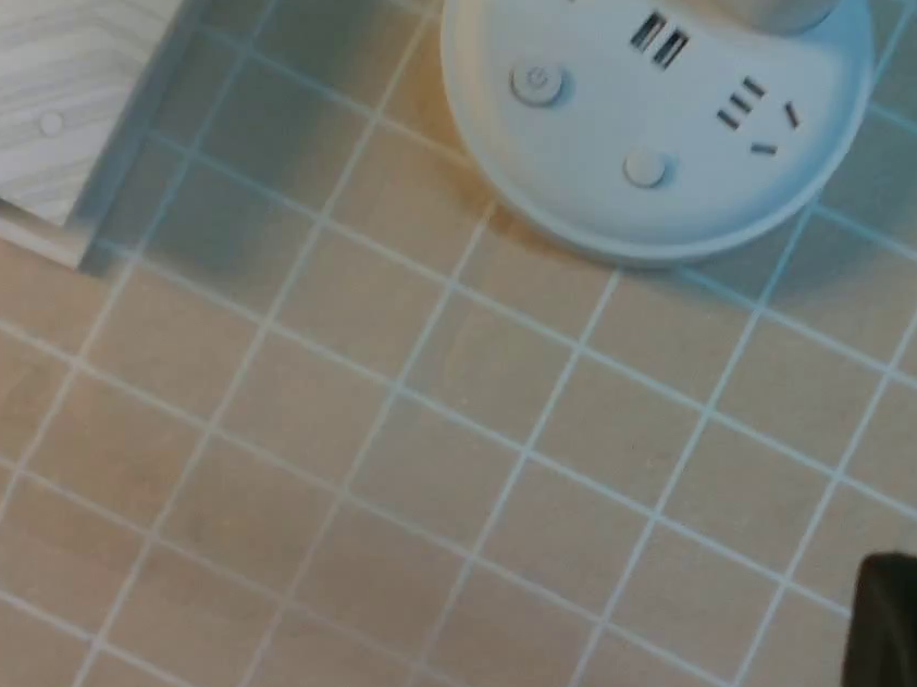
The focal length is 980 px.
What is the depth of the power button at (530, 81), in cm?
30.2
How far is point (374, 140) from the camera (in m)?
0.33
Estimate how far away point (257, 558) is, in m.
0.33
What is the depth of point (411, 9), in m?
0.33
